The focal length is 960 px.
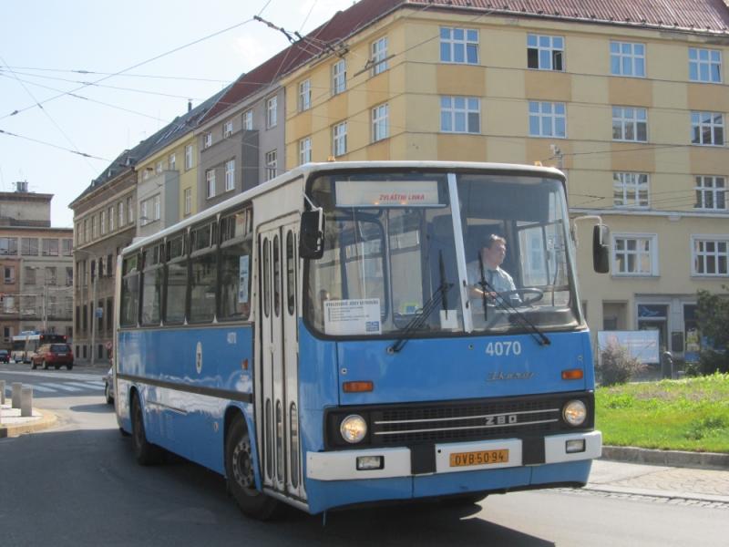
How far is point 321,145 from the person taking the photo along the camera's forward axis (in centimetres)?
4278

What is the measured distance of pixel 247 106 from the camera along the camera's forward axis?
166ft

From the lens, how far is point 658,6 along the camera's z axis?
1706 inches

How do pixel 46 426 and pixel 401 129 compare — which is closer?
pixel 46 426

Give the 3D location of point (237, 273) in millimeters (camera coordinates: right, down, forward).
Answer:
(-1191, 4, 8992)

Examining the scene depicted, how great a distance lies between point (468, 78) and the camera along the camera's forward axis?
38594 millimetres

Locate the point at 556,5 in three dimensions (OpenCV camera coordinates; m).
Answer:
(8.12, -11.37, 40.66)

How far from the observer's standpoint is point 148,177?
6475 cm

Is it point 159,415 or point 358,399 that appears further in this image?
point 159,415

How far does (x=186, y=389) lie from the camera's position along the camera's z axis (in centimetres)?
1053

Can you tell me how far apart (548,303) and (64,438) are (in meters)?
11.8

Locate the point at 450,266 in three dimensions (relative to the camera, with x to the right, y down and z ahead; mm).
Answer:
(648, -51, 7223)

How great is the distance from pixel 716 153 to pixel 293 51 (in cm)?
2117

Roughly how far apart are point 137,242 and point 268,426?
6.58 meters

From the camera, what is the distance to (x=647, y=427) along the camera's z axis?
44.7 feet

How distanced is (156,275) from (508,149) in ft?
93.4

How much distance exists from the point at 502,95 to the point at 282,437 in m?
33.1

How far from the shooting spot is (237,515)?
29.5ft

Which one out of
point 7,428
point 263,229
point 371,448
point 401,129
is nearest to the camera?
point 371,448

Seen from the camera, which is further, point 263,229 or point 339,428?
point 263,229

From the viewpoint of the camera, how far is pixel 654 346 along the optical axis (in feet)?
95.4

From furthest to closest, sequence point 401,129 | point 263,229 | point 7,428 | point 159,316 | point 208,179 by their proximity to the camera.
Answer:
point 208,179, point 401,129, point 7,428, point 159,316, point 263,229

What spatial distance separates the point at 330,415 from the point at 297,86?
130 feet
